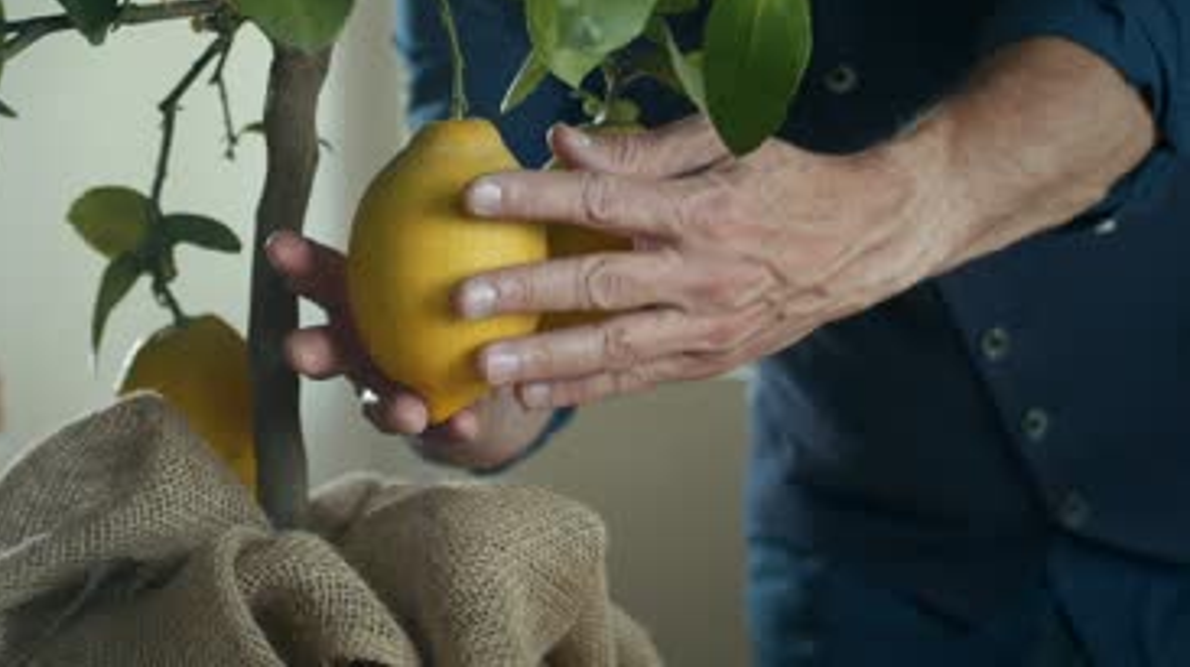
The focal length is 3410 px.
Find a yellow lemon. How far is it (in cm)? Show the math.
Pixel: (434, 265)
Opposite edges: (430, 418), (447, 122)
Size in pixels = √((447 − 430)² + (418 − 122)²) = 296 px
True size ≈ 10.3 cm
Depth = focal length × true size ÷ size in pixels = 3410 × 10.3 ÷ 296 = 118.7 cm
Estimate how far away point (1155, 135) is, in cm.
142.3
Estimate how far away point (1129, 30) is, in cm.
139.4
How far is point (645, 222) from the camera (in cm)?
126.0
